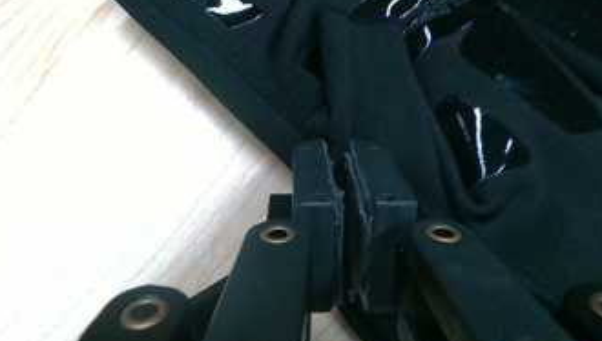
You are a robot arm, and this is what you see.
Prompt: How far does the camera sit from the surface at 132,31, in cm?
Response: 12.3 cm.

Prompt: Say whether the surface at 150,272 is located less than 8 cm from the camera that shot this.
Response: No.

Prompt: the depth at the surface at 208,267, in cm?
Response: 10.6 cm.

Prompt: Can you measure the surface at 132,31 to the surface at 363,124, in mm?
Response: 77 mm.

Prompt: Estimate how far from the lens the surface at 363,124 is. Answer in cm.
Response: 11.1 cm.

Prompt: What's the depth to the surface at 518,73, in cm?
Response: 13.6 cm.

